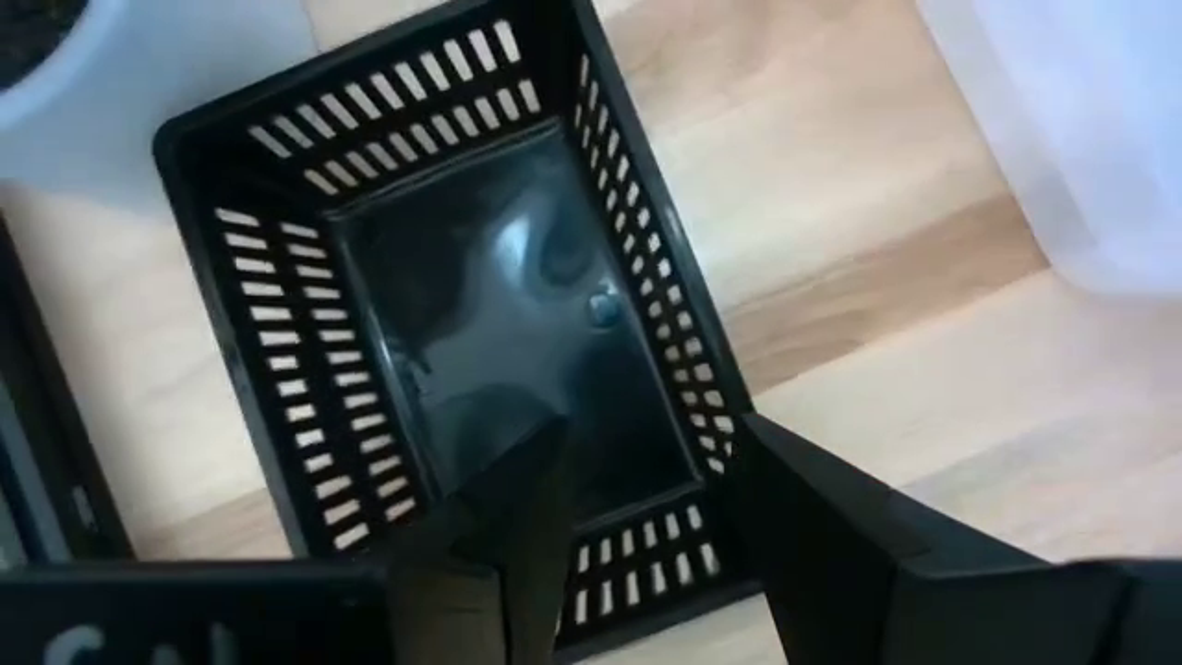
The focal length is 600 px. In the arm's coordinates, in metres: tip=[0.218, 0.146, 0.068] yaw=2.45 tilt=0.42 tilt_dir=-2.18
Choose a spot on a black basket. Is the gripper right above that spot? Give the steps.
Black basket: at (462, 333)
Where the gripper would land: (639, 416)
Gap right in the picture ≈ -0.058 m
Gap up in the picture ≈ 0.027 m
Picture right, in the arm's axes = (cos(yaw), sin(yaw)) = (cos(2.45), sin(2.45)) = (-0.770, 0.638)
Picture up, in the arm's axes = (-sin(yaw), cos(yaw)) = (-0.638, -0.770)
Move = gap right × picture right + gap up × picture up = -0.058 × (-0.770, 0.638) + 0.027 × (-0.638, -0.770) = (0.027, -0.058) m
Target = tip + move = (0.218, 0.146) + (0.027, -0.058) = (0.245, 0.088) m
Distance to move = √(0.027² + (-0.058)²) = 0.064 m
Lined up (within 0.02 m)? 0.064 ≥ 0.02, so no
